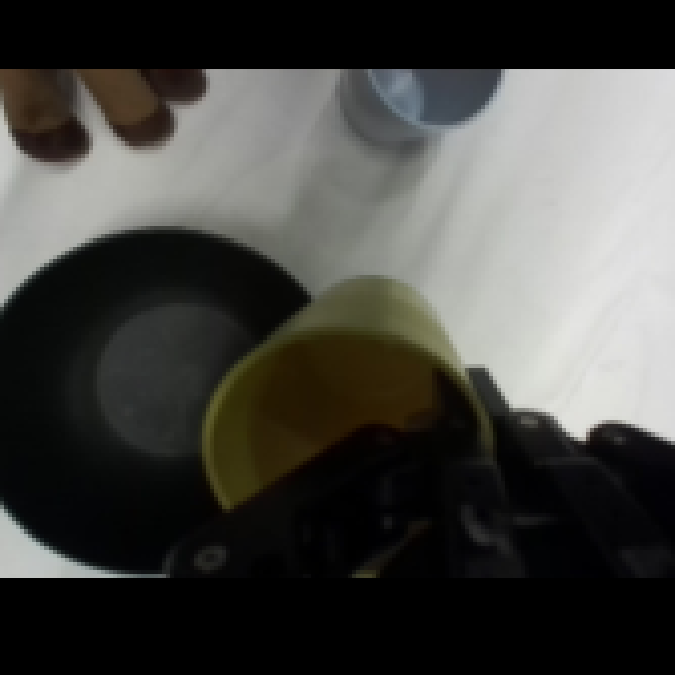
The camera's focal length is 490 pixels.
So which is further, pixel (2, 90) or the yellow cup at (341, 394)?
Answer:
pixel (2, 90)
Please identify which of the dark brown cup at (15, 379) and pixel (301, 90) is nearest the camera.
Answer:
Not in this picture
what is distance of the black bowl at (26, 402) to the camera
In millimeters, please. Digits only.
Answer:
263
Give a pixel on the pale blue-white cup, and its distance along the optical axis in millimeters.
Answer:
(418, 99), 315 mm
